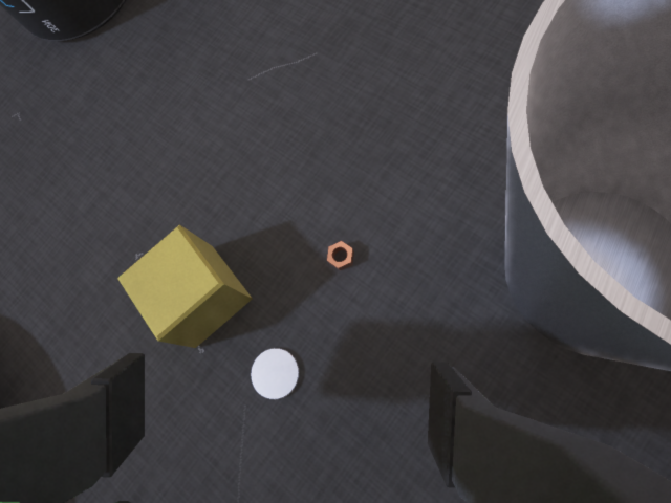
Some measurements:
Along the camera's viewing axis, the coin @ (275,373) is one hundred eighty-four millimetres out.
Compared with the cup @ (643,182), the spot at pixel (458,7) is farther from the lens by fifty millimetres.
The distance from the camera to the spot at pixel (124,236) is two hundred seventeen millimetres.
